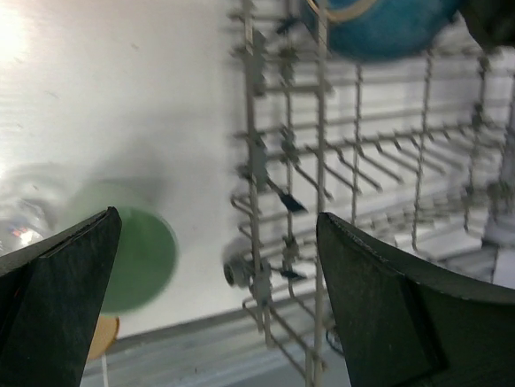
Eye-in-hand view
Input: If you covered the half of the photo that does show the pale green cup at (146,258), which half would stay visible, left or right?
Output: right
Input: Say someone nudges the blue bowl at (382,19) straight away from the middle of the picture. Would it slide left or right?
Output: right
